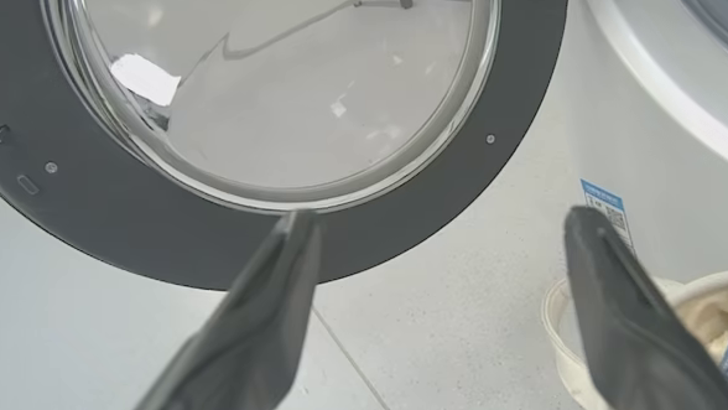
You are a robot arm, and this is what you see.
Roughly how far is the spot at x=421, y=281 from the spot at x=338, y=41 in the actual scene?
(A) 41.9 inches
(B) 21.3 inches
B
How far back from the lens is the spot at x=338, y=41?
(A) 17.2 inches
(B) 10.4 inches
A
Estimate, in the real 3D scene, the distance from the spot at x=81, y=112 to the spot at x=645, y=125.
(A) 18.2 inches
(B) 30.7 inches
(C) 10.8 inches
A
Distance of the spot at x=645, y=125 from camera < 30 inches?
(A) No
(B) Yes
B
